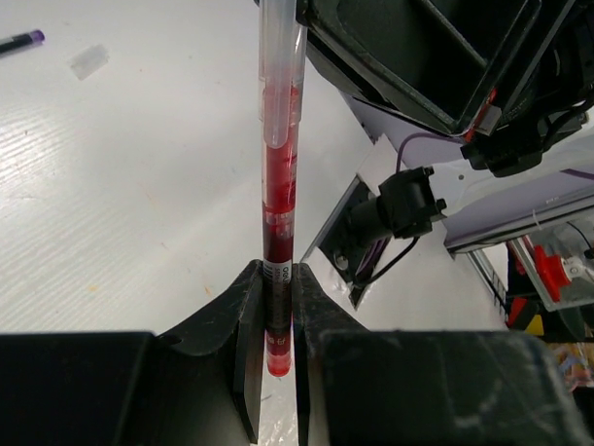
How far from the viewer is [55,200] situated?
0.301m

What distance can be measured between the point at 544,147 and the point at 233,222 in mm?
299

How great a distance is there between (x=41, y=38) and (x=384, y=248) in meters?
0.534

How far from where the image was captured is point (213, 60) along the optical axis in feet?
1.634

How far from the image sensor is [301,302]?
98 mm

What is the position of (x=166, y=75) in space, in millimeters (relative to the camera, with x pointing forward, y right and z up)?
(431, -148, 168)

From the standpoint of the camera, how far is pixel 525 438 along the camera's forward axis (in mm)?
29

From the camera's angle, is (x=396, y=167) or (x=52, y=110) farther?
(x=396, y=167)

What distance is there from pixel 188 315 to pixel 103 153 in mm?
166

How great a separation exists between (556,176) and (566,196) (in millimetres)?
42

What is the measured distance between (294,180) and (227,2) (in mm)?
569

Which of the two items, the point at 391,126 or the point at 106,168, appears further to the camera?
the point at 391,126

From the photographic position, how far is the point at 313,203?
1.810 feet

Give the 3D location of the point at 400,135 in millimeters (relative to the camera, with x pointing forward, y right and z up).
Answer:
(792, 214, 181)

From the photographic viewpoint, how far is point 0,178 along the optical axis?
0.911ft

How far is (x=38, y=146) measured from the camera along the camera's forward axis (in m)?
0.305

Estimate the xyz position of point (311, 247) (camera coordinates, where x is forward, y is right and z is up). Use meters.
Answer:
(0.514, 0.020, -0.033)

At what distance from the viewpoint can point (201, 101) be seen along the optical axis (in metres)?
0.456

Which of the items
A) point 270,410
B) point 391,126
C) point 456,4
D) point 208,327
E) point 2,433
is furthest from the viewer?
point 391,126

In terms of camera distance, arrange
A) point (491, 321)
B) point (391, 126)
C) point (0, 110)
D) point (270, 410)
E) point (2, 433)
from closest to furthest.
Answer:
point (2, 433), point (0, 110), point (270, 410), point (391, 126), point (491, 321)

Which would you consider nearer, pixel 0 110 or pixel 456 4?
pixel 456 4

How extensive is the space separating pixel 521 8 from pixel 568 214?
72.4 centimetres

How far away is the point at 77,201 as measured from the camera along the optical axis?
31.2 centimetres
